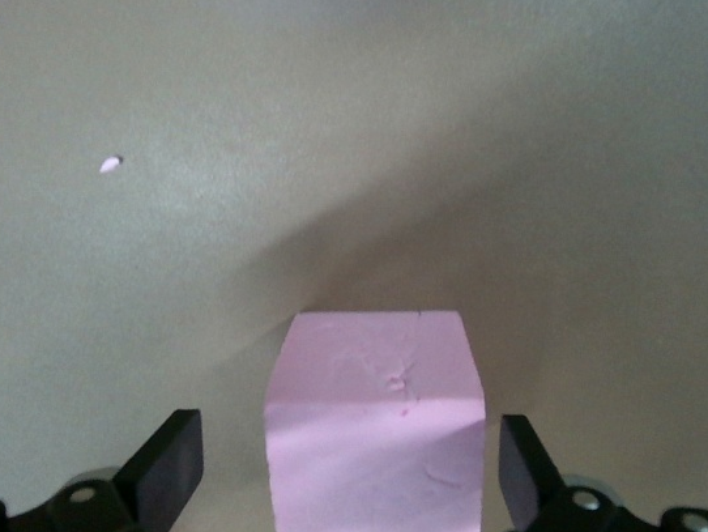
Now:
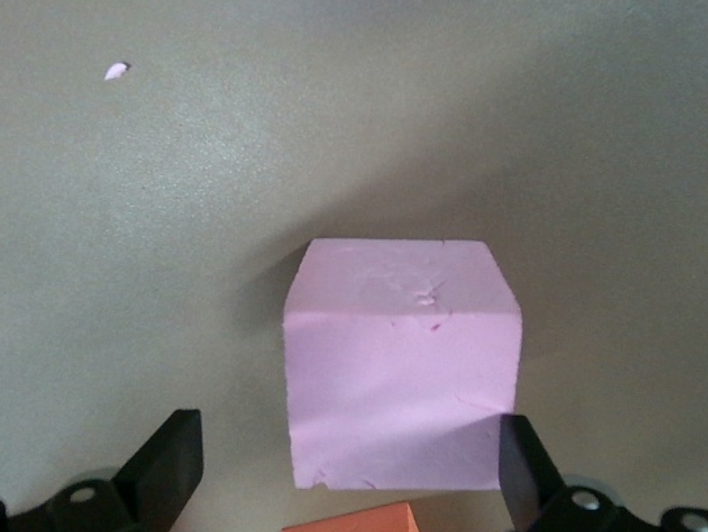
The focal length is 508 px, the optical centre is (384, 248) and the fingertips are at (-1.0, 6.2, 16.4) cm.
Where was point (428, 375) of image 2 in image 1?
[400, 456]
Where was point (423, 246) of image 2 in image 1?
[400, 319]
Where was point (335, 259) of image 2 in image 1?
[315, 337]
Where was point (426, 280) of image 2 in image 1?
[399, 360]
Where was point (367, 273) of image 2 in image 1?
[344, 354]
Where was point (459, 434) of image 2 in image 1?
[431, 507]
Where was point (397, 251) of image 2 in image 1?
[375, 326]
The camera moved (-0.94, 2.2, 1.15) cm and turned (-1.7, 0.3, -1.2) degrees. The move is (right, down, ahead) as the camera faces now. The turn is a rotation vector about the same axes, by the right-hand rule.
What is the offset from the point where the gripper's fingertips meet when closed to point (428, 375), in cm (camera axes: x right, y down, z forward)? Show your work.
Same point in image 1: (400, 456)
Lens distortion: small
Corrected for the turn = (400, 456) rotated by (1.7, -0.3, 1.2) degrees = (393, 439)
Shift in y = 439 - 375 = 64 px
Pixels from centre = 439 - 248 = 191 px
Depth = (focal length · move down - pixels from centre · move ahead) / shift = (508 · 2.2 - 191 · 1.15) / 64 = (1117.6 - 219.65) / 64 = 897.95 / 64 = 14.0 cm
Right of the camera = (x - centre x) · depth / focal length = (428 - 384) · 14.0 / 508 = 1.2 cm
Down from the camera = (y - centre y) · depth / focal length = (375 - 248) · 14.0 / 508 = 3.5 cm
From the fingertips = (right, down, depth) - fingertips = (1.2, 3.5, 14.0) - (-1.0, 6.2, 16.4) = (2.2, -2.7, -2.4) cm
Between the fingers? no
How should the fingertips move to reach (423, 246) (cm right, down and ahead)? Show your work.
Same point in image 1: (400, 319)
Lens distortion: small
Corrected for the turn = (400, 319) rotated by (1.7, -0.3, 1.2) degrees = (396, 304)
Shift in y = 304 - 246 = 58 px
Pixels from centre = 304 - 248 = 56 px
Depth = (focal length · move down - pixels from centre · move ahead) / shift = (508 · 2.2 - 56 · 1.15) / 58 = (1117.6 - 64.4) / 58 = 1053.2 / 58 = 18.2 cm
Right of the camera = (x - centre x) · depth / focal length = (423 - 384) · 18.2 / 508 = 1.4 cm
Down from the camera = (y - centre y) · depth / focal length = (246 - 248) · 18.2 / 508 = -0.1 cm
From the fingertips = (right, down, depth) - fingertips = (1.4, -0.1, 18.2) - (-1.0, 6.2, 16.4) = (2.4, -6.3, 1.8) cm
Between the fingers? no
